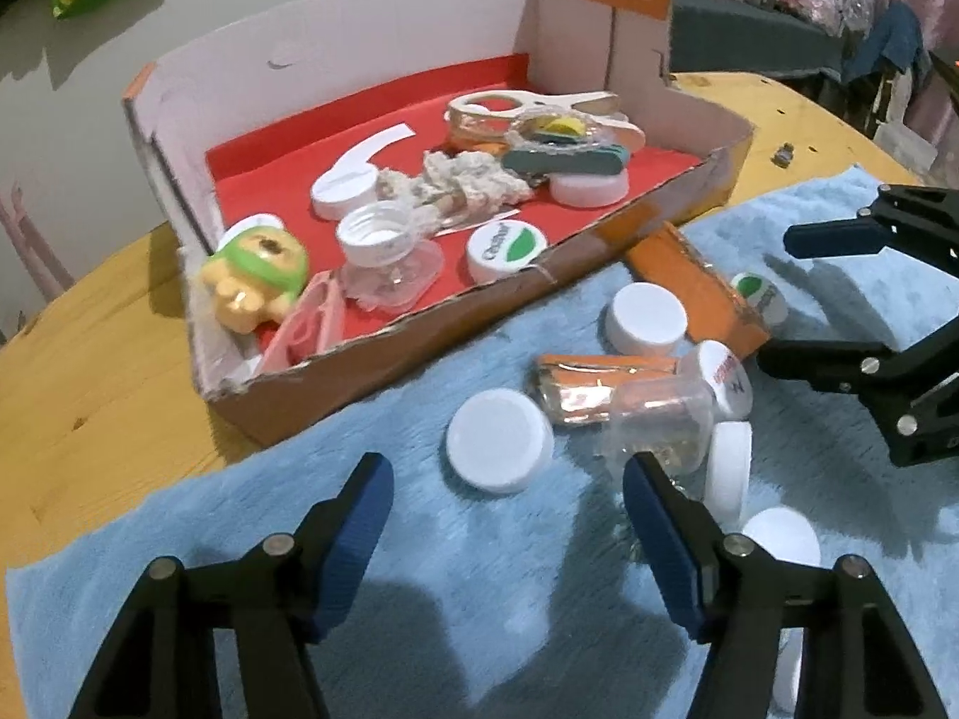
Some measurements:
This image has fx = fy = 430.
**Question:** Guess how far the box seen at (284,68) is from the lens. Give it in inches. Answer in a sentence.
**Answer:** I'd estimate 8.0 in.

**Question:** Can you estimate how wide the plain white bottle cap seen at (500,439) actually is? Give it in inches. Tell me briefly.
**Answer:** Probably around 1.2 in.

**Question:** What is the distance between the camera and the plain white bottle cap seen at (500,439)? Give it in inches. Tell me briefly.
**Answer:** Roughly 4.9 in from the viewpoint.

